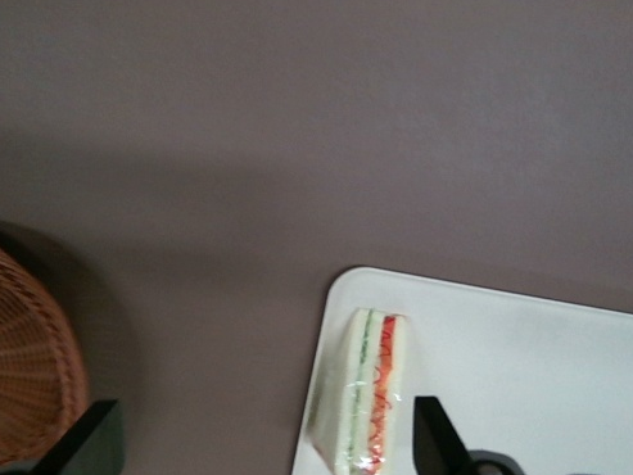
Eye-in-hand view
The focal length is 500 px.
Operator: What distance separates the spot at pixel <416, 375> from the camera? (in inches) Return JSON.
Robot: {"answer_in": 18.9}
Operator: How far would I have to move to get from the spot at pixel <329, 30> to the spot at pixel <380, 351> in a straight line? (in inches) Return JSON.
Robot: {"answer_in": 11.4}
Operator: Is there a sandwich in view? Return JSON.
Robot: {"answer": true}
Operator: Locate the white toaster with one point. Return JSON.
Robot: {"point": null}
